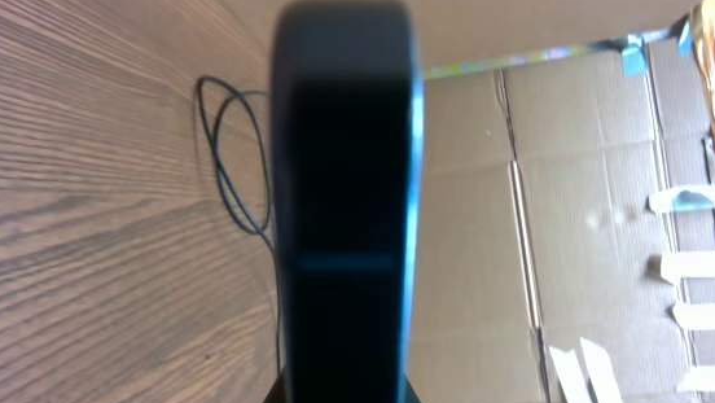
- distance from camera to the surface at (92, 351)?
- About 23.9 cm.
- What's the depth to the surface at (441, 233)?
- About 98.8 cm.
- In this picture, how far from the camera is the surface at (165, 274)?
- About 32.2 cm.
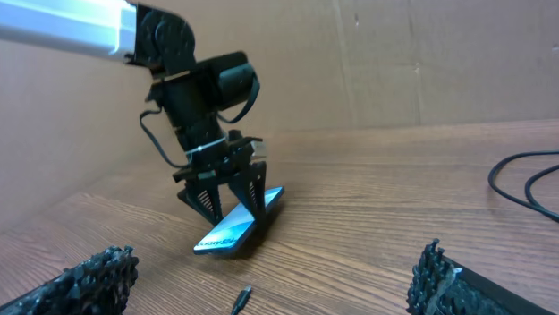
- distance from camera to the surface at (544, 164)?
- About 37.8 cm.
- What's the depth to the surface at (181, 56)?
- About 32.2 cm.
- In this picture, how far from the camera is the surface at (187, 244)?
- About 45.5 cm.
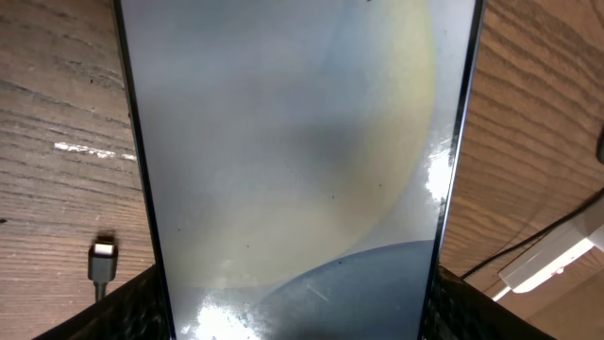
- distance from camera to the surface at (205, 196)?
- About 6.7 cm.
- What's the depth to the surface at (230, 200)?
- About 6.8 cm.
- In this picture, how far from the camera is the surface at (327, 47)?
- About 5.8 cm.
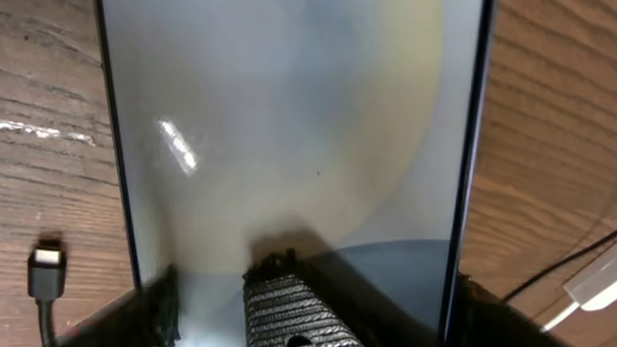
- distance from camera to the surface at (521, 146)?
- About 20.3 cm.
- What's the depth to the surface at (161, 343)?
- About 8.8 cm.
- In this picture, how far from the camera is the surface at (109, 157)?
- About 13.0 cm.
